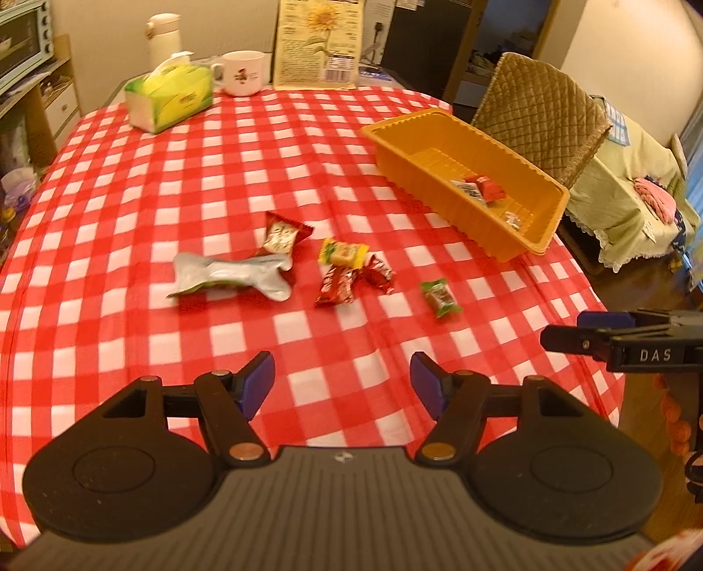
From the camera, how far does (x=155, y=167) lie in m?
0.384

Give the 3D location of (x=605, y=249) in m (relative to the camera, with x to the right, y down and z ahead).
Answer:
(1.525, -0.166, 1.450)

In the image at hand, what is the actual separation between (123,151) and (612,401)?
76.6 centimetres

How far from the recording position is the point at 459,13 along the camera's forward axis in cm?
81.9

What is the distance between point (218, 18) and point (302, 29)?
2.341ft

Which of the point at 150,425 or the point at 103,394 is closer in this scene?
the point at 150,425

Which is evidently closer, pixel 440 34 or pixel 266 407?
pixel 266 407

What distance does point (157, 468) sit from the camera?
1.91 inches

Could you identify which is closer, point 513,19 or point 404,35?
point 404,35

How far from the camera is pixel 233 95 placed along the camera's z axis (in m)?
0.552

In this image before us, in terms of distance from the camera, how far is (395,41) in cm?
88.8

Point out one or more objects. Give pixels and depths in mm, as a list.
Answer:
- white flask [163,37]: 426 mm
- white mug [244,73]: 511 mm
- sunflower seed bag [318,42]: 562 mm
- green candy [439,298]: 311 mm
- green tissue box [169,96]: 411 mm
- red-white packet [281,234]: 303 mm

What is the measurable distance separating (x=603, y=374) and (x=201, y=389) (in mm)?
430

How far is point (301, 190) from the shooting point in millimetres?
392

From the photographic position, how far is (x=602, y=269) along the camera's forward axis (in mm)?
1565

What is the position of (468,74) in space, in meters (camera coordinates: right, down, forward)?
(1.253, -2.036, 2.649)

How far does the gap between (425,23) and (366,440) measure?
1197 millimetres

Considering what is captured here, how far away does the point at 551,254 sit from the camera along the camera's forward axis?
0.415 metres
